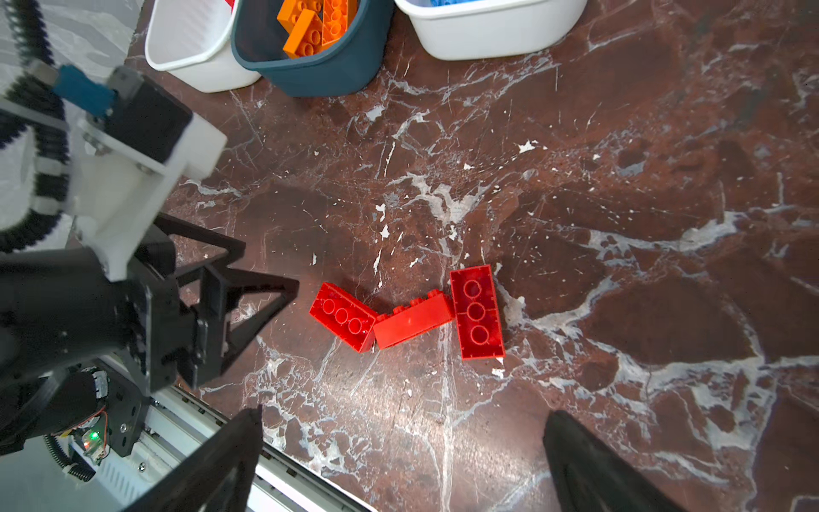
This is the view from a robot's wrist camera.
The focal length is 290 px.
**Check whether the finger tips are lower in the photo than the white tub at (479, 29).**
Yes

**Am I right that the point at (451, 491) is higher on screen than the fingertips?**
No

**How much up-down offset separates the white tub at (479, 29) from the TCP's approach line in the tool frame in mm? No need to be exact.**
Up: 136 millimetres

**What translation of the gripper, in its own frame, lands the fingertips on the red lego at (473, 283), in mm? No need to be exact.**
Right: 61 millimetres; down: 30 millimetres; forward: 130 millimetres

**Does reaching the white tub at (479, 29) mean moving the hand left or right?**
Right

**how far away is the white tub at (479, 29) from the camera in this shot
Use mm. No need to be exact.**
231 millimetres

